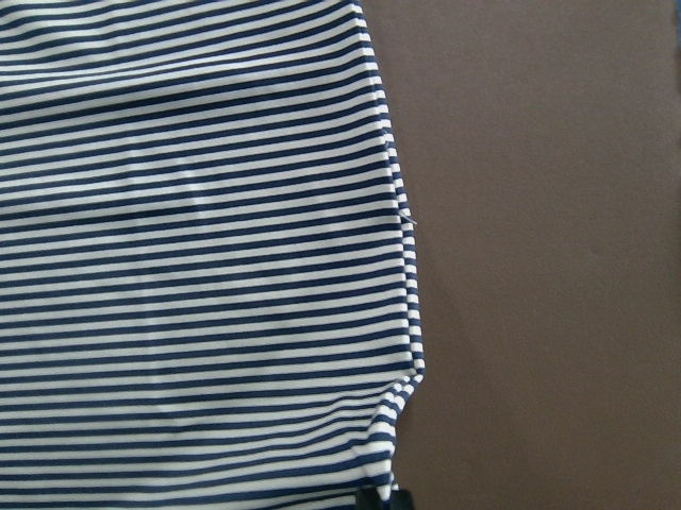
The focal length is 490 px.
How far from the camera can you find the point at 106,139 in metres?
0.221

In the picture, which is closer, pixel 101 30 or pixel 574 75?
pixel 574 75

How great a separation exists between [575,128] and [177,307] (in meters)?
0.182

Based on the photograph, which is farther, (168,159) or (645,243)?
(168,159)

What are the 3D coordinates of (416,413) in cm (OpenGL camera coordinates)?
(3.0, -6.5, -20.0)

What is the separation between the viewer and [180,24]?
0.725 ft

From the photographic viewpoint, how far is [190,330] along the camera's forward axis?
21.1 cm

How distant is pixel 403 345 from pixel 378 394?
0.022 metres

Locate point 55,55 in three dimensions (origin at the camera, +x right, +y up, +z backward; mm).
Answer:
(-132, 91, -226)

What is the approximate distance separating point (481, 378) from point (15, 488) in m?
0.205

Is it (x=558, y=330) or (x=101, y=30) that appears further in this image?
(x=101, y=30)

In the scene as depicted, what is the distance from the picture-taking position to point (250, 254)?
0.689 ft

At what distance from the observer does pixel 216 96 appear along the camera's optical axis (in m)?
0.216

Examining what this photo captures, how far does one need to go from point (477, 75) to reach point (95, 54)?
0.560 ft

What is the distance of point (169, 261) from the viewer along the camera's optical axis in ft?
0.702

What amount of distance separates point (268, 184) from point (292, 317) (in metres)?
0.058

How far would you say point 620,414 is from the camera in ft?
0.625

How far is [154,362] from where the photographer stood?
0.695ft

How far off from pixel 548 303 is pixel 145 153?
0.600 ft

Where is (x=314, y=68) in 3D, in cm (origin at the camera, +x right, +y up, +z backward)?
(-1.2, 8.0, -21.3)

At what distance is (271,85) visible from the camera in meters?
0.214
